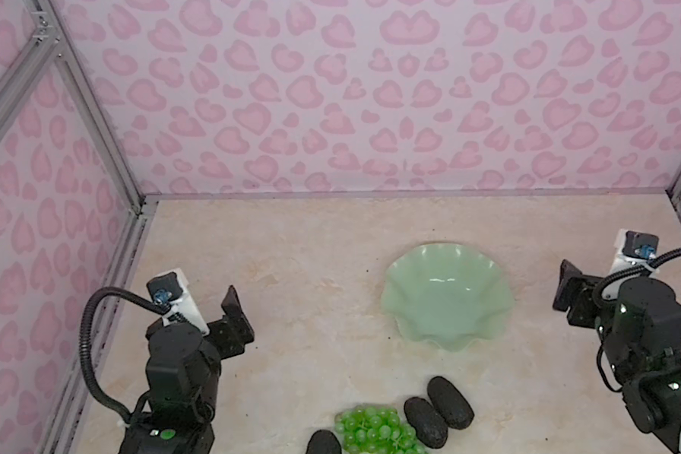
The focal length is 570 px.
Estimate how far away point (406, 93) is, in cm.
107.9
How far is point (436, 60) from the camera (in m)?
1.033
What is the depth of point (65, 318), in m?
1.031
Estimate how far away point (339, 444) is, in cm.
85.9
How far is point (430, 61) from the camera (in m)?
1.033
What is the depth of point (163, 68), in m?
1.034
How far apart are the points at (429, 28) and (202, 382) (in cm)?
69.1
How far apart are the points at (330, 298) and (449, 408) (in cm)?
31.2
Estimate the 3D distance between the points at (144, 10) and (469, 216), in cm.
71.4
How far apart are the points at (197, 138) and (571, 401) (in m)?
0.861
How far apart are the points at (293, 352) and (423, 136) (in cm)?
50.2
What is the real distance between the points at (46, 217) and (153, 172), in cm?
28.1
